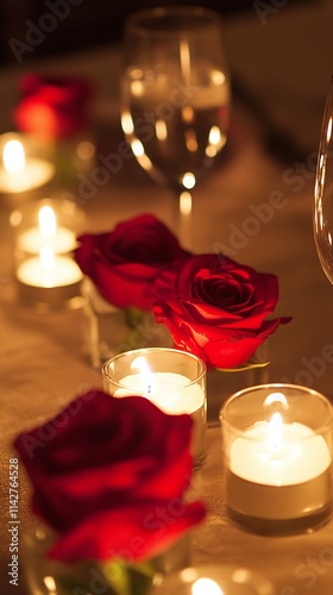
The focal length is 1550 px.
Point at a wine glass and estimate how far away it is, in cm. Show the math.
Location: (175, 96)
Edges: (173, 8), (189, 246)
Apparent size = sqrt((189 - 173)**2 + (246 - 8)**2) = 239 px
Physical size ~ 15.6 cm
Distance from the camera = focal length * physical size / apparent size = 1550 * 15.6 / 239 = 101.2 cm
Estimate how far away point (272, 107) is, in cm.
128.6
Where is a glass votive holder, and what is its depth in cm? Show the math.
Location: (164, 386)
Edges: (119, 354), (206, 418)
Apparent size = sqrt((206 - 119)**2 + (418 - 354)**2) = 108 px
Physical size ~ 5.9 cm
Distance from the camera = focal length * physical size / apparent size = 1550 * 5.9 / 108 = 84.7 cm
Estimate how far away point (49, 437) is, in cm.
71.6
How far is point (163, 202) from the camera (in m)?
1.146
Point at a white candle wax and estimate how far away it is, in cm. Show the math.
Location: (164, 392)
Edges: (119, 381), (203, 400)
Apparent size = sqrt((203 - 119)**2 + (400 - 381)**2) = 86 px
Physical size ~ 4.6 cm
Distance from the camera = focal length * physical size / apparent size = 1550 * 4.6 / 86 = 82.9 cm
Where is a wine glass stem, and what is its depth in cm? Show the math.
Location: (186, 220)
Edges: (184, 190), (187, 249)
Apparent size = sqrt((187 - 184)**2 + (249 - 190)**2) = 59 px
Physical size ~ 4.0 cm
Distance from the camera = focal length * physical size / apparent size = 1550 * 4.0 / 59 = 105.1 cm
